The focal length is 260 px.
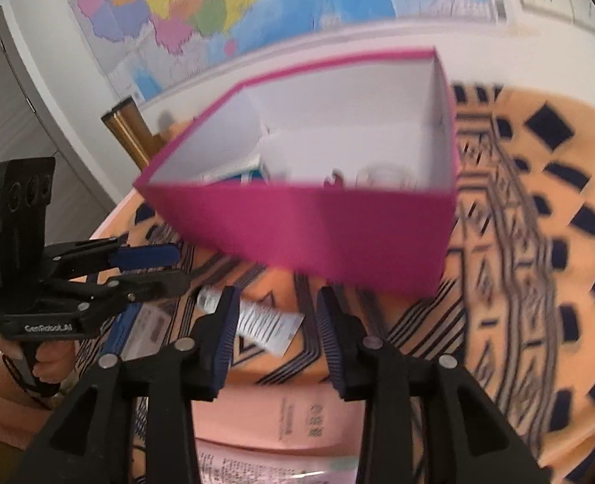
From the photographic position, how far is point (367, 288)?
7.62 inches

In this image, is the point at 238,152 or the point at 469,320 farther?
the point at 238,152

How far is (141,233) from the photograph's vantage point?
0.367 metres

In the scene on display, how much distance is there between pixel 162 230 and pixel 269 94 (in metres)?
0.261

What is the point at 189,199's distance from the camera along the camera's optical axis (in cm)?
19.4

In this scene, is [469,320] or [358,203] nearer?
[358,203]

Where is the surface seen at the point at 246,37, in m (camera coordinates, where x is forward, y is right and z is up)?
(0.314, -0.075, 0.325)

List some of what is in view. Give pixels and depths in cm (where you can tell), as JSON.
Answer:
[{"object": "patterned cloth", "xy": [520, 259]}, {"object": "pink packet", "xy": [279, 421], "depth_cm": 13.1}]

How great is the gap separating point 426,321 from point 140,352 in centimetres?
23.7

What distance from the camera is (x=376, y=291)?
0.189 meters

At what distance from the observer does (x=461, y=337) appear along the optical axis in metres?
0.141

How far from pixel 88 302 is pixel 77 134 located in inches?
57.03

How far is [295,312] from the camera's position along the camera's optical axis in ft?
0.665

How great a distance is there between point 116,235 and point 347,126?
43.9 centimetres

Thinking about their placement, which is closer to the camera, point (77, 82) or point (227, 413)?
point (227, 413)

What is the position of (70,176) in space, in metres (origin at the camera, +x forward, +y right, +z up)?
(0.967, -1.213, 0.337)

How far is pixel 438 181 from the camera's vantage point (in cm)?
22.8

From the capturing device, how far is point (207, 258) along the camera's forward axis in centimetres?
27.8
